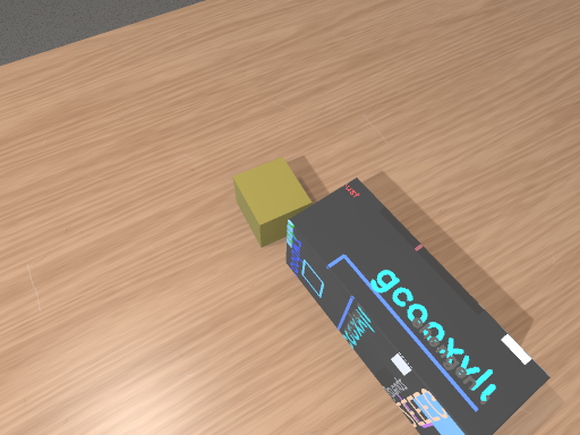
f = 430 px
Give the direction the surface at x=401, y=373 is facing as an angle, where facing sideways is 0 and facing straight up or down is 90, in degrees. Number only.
0
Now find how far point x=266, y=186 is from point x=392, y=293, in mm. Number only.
112
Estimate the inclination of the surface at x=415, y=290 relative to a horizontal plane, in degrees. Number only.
0
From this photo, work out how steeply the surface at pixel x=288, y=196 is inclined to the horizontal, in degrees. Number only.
0
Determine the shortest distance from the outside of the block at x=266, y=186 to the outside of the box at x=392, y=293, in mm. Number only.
14
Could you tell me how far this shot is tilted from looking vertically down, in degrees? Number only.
30
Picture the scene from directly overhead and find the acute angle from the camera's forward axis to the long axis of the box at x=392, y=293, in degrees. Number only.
39
